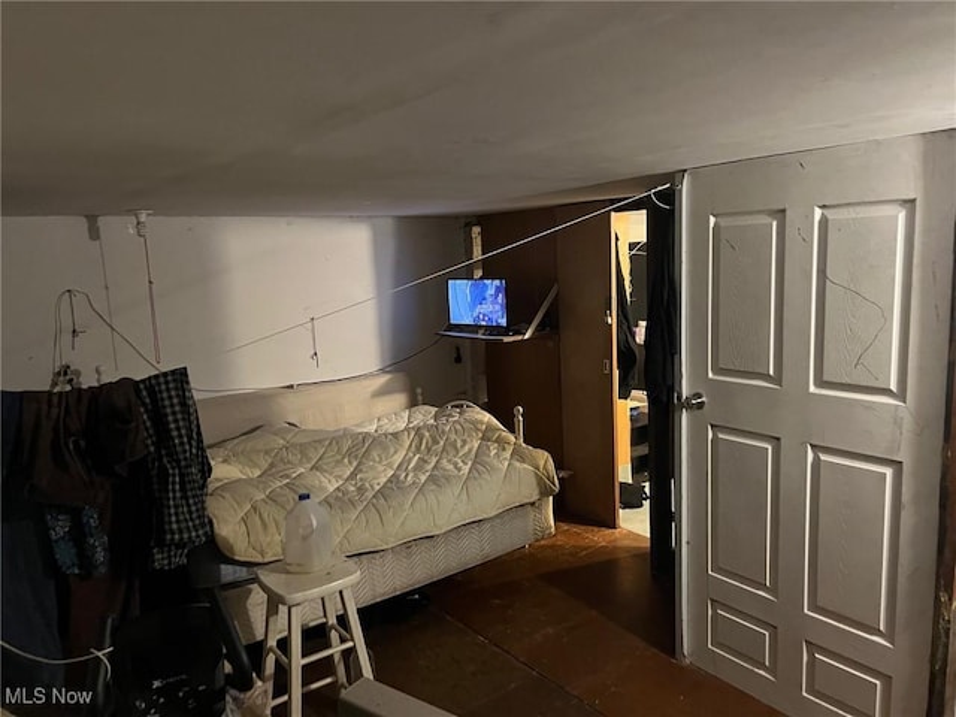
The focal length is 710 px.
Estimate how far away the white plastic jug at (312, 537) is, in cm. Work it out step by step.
Opposite edges: (308, 492), (308, 573)
Physical size: about 26.9 cm
Apparent size = 573 - 492 = 81 px
Depth = focal length * physical size / apparent size = 710 * 26.9 / 81 = 235.8 cm
